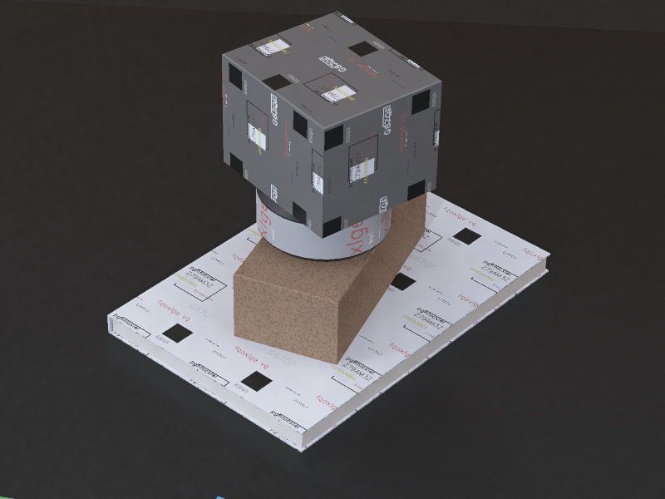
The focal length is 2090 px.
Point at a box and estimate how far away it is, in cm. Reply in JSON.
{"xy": [331, 122], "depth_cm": 120.9}
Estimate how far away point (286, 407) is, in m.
1.258
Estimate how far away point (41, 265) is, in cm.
139.2
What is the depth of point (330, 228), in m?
1.252
